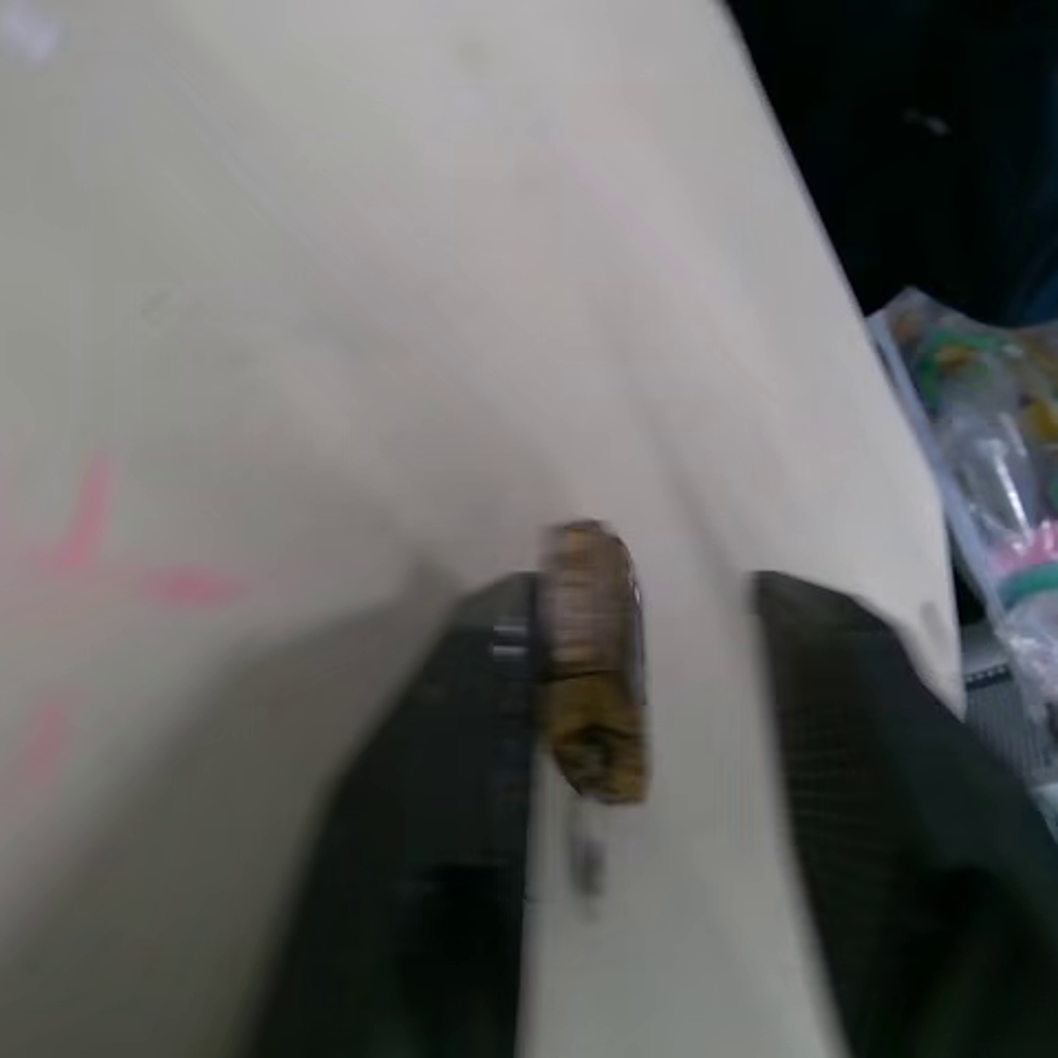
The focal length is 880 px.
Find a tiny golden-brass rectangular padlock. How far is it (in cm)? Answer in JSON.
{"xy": [591, 684], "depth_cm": 9.2}
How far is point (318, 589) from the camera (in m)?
0.08
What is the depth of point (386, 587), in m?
0.09
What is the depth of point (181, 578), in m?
0.07
